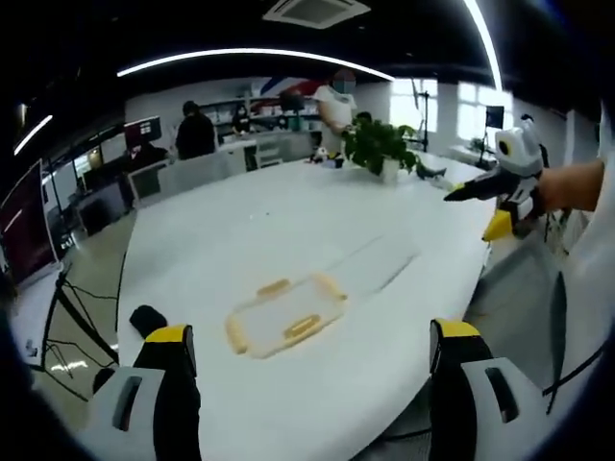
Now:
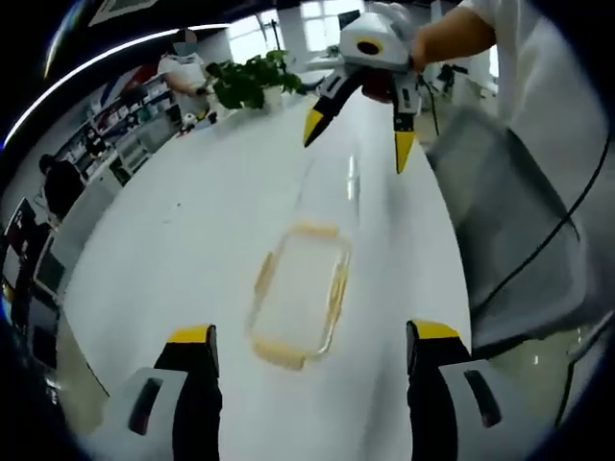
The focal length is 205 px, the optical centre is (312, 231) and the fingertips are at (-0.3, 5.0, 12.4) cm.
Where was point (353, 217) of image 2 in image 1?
[363, 296]
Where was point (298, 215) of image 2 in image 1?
[329, 271]
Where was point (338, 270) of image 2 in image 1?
[314, 317]
